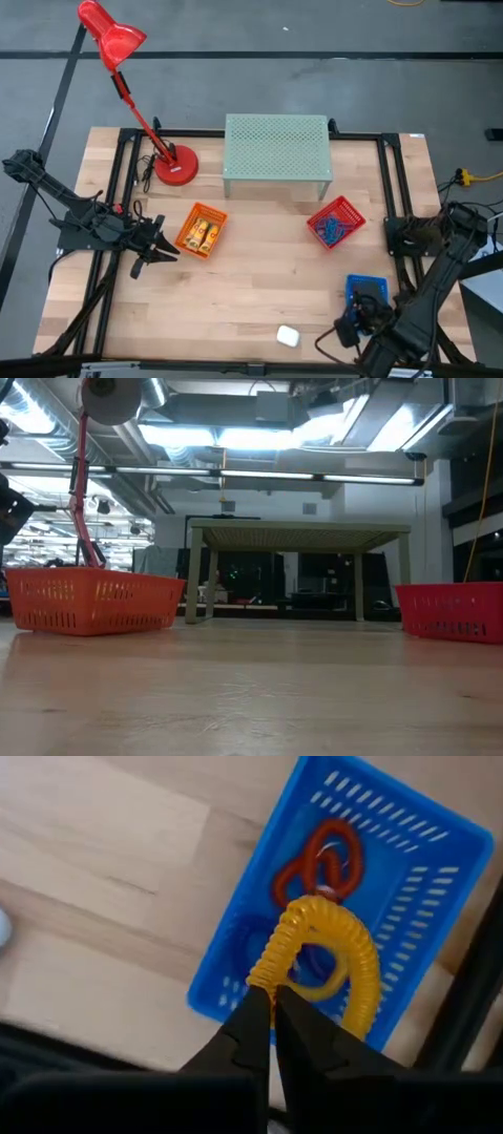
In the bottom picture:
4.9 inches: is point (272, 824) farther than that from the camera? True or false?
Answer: true
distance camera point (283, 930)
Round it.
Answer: approximately 5 inches
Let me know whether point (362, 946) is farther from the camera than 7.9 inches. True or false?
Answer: false
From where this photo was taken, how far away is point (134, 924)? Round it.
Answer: approximately 9 inches
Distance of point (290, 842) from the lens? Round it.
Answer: approximately 9 inches
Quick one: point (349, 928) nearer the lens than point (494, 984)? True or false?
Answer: true
